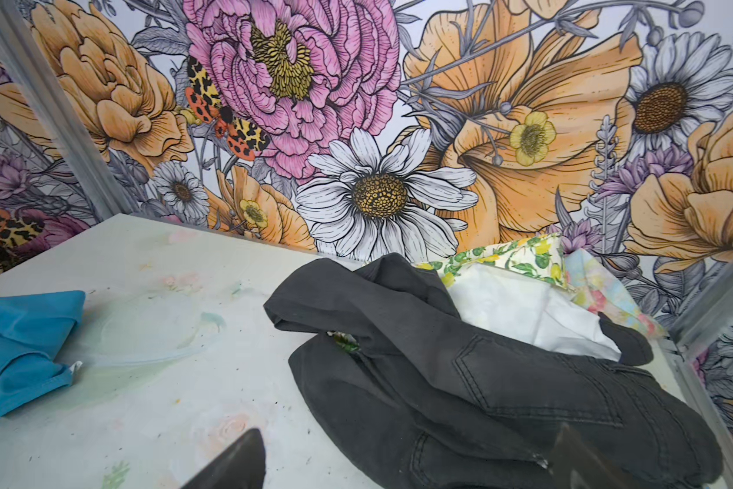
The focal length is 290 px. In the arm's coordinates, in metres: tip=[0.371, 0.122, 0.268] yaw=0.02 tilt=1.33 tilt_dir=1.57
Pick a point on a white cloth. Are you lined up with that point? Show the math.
White cloth: at (508, 303)
Where the gripper would land if lowered straight down: below the image
Offset right in the image ≈ 0.138 m
Offset up in the image ≈ 0.215 m
Image right, in the arm's axes = (cos(yaw), sin(yaw)) = (cos(0.02), sin(0.02)) = (1.000, 0.020)
Image up, in the arm's axes = (-sin(yaw), cos(yaw)) = (-0.020, 1.000)
Move = offset right × image right + offset up × image up = 0.138 × (1.000, 0.020) + 0.215 × (-0.020, 1.000) = (0.134, 0.218) m
New position = tip + move = (0.371, 0.122) + (0.134, 0.218) = (0.505, 0.340) m
Distance to move = √(0.134² + 0.218²) = 0.256 m
Lined up (within 0.02 m)? 0.256 ≥ 0.02, so no
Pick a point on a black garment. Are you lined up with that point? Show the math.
Black garment: at (444, 406)
Where the gripper would land if lowered straight down: below the image
Offset right in the image ≈ 0.045 m
Offset up in the image ≈ 0.092 m
Image right, in the arm's axes = (cos(yaw), sin(yaw)) = (cos(0.02), sin(0.02)) = (1.000, 0.020)
Image up, in the arm's axes = (-sin(yaw), cos(yaw)) = (-0.020, 1.000)
Move = offset right × image right + offset up × image up = 0.045 × (1.000, 0.020) + 0.092 × (-0.020, 1.000) = (0.043, 0.093) m
New position = tip + move = (0.371, 0.122) + (0.043, 0.093) = (0.414, 0.215) m
Distance to move = √(0.043² + 0.093²) = 0.102 m
Lined up (within 0.02 m)? 0.102 ≥ 0.02, so no
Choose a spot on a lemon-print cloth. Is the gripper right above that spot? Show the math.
Lemon-print cloth: at (531, 256)
Where the gripper would land if lowered straight down: below the image
Offset right in the image ≈ 0.165 m
Offset up in the image ≈ 0.251 m
Image right, in the arm's axes = (cos(yaw), sin(yaw)) = (cos(0.02), sin(0.02)) = (1.000, 0.020)
Image up, in the arm's axes = (-sin(yaw), cos(yaw)) = (-0.020, 1.000)
Move = offset right × image right + offset up × image up = 0.165 × (1.000, 0.020) + 0.251 × (-0.020, 1.000) = (0.160, 0.254) m
New position = tip + move = (0.371, 0.122) + (0.160, 0.254) = (0.531, 0.376) m
Distance to move = √(0.160² + 0.254²) = 0.300 m
Lined up (within 0.02 m)? 0.300 ≥ 0.02, so no
